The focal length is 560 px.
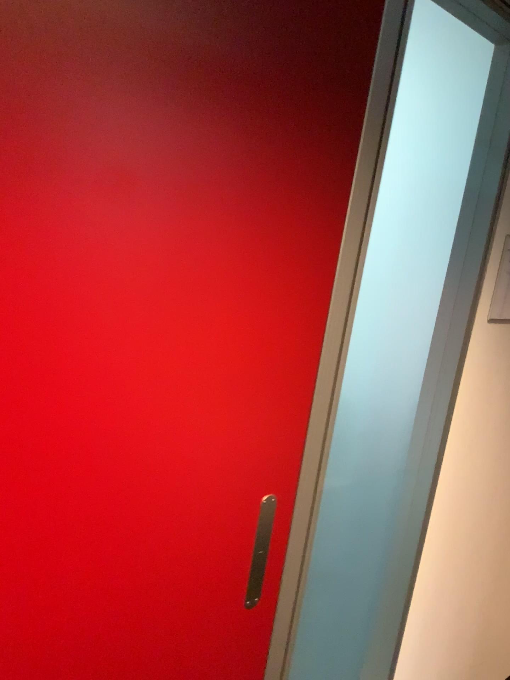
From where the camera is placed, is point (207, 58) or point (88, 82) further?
point (207, 58)

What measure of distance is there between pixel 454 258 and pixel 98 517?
103cm

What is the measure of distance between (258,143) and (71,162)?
29cm

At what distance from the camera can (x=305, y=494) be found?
1121mm

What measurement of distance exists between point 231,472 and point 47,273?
48 cm

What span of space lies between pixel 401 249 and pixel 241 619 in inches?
34.2

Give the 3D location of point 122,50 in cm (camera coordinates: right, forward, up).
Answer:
(-16, 70, 35)

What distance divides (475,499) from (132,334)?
1258mm

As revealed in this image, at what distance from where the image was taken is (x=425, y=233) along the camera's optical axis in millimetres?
1364

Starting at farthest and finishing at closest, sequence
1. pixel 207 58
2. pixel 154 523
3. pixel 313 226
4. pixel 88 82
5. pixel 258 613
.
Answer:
pixel 258 613 > pixel 313 226 > pixel 154 523 > pixel 207 58 > pixel 88 82

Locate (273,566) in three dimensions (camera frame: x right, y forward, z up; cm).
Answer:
(4, 112, -46)

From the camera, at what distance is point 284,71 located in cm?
86

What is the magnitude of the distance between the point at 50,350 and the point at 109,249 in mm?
152

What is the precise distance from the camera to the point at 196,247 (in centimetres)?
83

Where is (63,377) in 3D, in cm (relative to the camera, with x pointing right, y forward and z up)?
(-25, 75, -6)

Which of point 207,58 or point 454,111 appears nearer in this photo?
point 207,58

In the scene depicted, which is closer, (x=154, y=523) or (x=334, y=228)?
(x=154, y=523)

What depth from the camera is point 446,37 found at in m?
1.25

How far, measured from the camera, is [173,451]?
89 cm

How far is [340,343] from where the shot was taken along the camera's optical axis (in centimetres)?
109

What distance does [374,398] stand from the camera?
1.37m

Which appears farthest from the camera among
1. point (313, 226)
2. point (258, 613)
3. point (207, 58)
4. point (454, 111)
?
point (454, 111)

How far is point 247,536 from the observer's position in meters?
1.05
